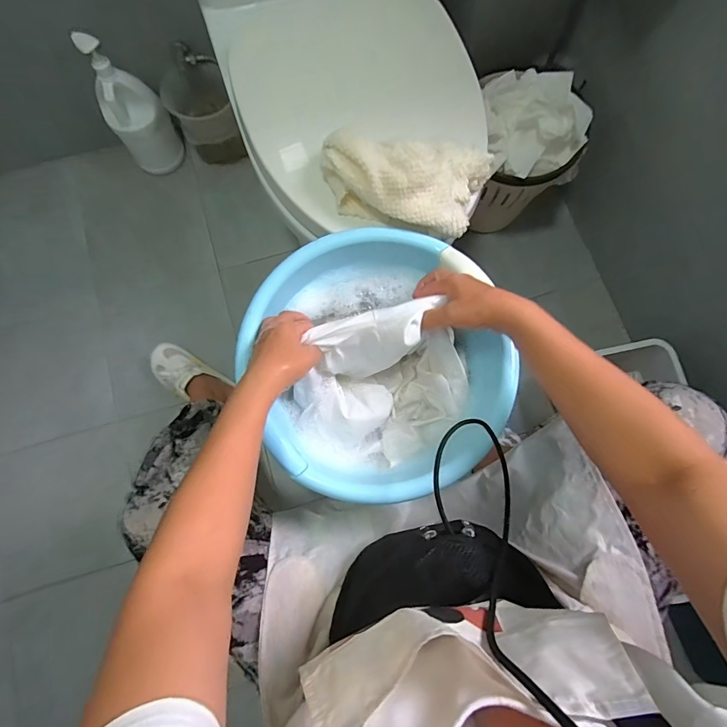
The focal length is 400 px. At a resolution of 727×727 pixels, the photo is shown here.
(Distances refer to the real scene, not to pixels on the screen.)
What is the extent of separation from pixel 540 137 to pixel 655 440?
656 mm

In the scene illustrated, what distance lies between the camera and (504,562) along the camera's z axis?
1.283 ft

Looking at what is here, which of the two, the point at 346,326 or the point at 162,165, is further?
the point at 162,165

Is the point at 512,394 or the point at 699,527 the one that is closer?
the point at 699,527

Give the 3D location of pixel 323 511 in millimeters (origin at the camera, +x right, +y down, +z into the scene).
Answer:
(-60, 225, 612)

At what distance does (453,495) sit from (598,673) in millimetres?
410

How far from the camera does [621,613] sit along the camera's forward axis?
0.421m

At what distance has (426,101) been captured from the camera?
0.621m

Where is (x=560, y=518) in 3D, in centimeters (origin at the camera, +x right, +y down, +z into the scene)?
(23.1, 18.2, 47.1)

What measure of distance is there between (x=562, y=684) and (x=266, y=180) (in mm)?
646

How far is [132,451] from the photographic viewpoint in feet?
3.186

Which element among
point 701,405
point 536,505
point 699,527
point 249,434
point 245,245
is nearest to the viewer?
point 699,527

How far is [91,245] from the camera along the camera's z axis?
101.0 centimetres

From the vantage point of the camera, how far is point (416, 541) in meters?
0.411

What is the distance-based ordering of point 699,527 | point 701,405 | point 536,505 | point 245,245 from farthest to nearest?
1. point 245,245
2. point 536,505
3. point 701,405
4. point 699,527

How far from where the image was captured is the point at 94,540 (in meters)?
0.942

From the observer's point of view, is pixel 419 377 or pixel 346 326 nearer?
pixel 346 326

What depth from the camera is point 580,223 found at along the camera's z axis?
1010mm

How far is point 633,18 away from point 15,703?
5.791 feet

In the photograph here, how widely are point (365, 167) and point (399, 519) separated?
529mm

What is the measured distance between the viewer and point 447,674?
252 millimetres

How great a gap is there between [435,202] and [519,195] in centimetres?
41.4

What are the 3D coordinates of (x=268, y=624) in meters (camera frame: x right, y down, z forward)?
(-0.109, 0.298, 0.460)
